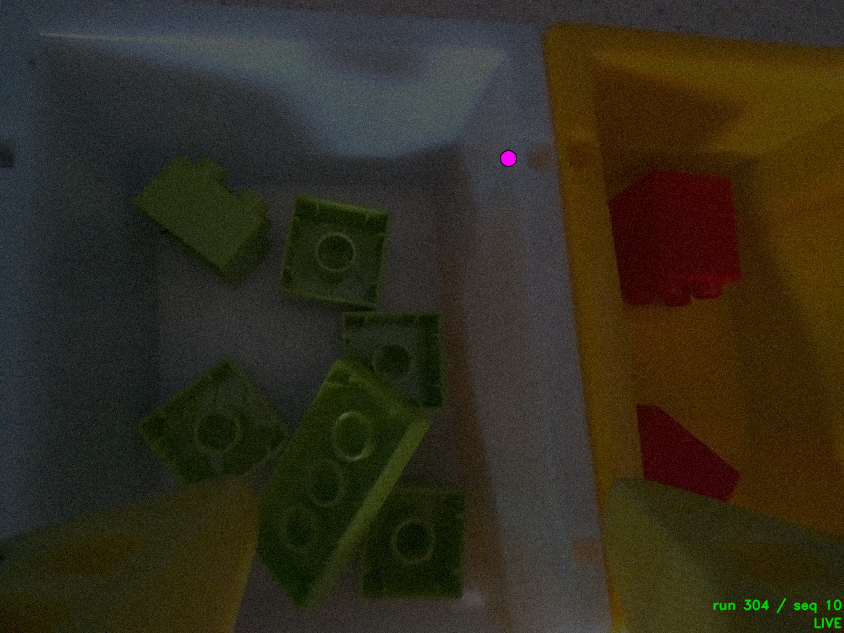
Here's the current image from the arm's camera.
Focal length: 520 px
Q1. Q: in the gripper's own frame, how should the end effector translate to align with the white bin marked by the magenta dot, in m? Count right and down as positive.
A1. [0.018, -0.051]

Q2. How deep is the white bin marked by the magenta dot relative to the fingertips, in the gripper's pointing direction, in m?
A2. 0.057

